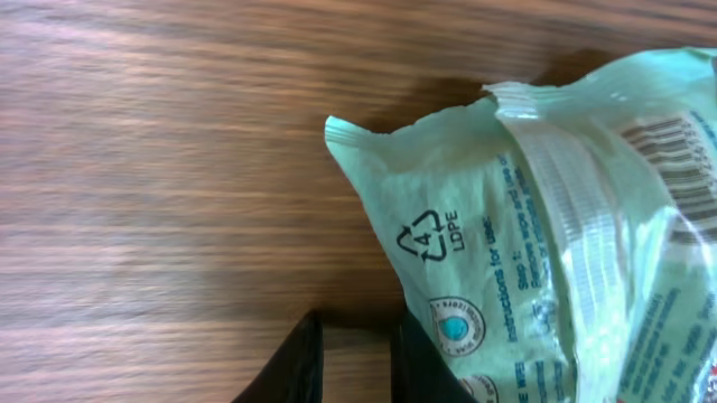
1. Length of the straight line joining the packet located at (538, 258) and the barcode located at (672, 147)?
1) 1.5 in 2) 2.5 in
1)
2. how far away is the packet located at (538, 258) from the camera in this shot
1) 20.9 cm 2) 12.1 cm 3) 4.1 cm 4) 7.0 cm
4)
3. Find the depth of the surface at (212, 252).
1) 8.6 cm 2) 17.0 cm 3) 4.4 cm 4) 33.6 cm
1)
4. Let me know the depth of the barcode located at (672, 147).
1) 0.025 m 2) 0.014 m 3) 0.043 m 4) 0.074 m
4)
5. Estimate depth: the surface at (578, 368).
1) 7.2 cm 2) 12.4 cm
1)
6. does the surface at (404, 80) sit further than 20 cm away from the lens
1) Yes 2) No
2)
